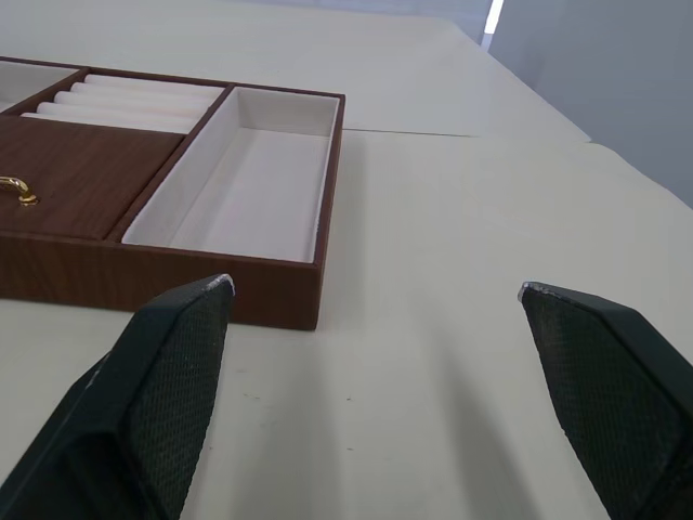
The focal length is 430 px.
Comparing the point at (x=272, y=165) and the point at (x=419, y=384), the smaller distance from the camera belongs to the point at (x=419, y=384).
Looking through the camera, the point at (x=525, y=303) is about 0.101 meters away.
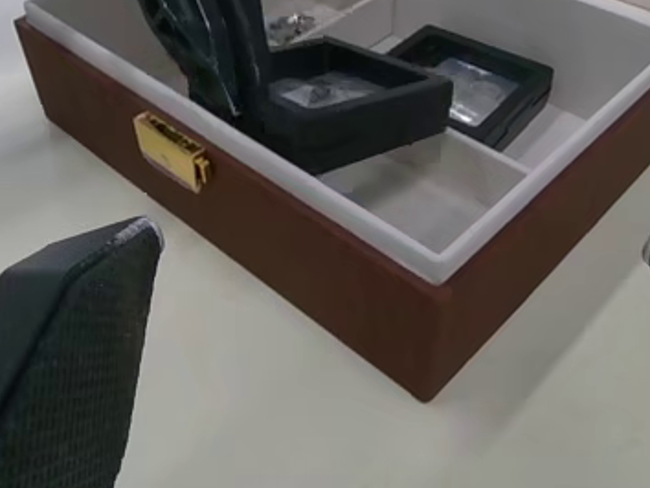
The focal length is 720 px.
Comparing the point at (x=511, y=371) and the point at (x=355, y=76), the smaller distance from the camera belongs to the point at (x=511, y=371).
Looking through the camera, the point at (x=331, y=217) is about 0.215 meters away.
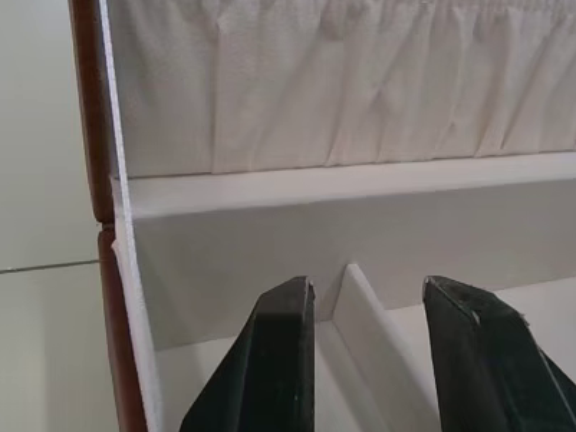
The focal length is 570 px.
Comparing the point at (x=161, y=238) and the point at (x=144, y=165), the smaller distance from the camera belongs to the point at (x=161, y=238).
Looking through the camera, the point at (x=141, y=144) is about 0.167 meters away.
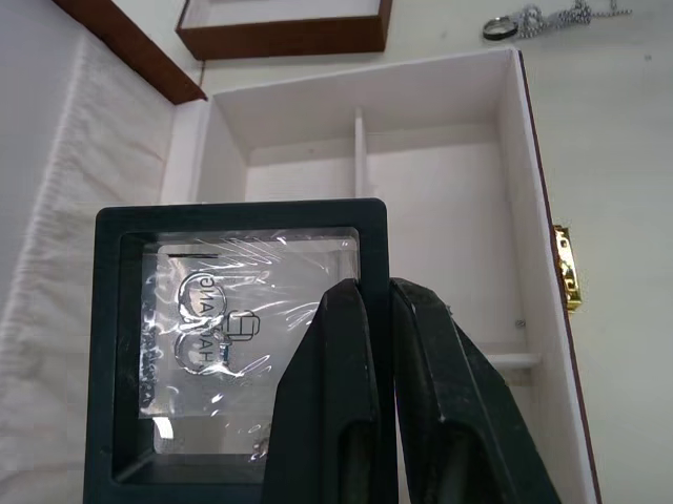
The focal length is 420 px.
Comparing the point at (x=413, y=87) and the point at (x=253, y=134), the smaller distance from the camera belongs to the point at (x=413, y=87).
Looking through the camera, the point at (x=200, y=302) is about 0.107 meters away.
